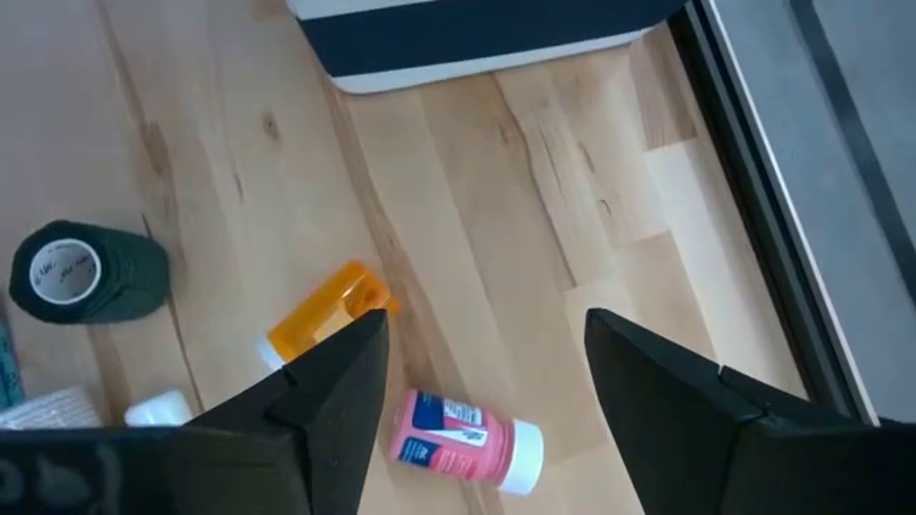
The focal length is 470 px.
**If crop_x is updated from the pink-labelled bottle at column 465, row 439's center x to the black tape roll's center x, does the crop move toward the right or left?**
Left

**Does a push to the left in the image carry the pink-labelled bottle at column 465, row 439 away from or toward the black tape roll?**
Toward

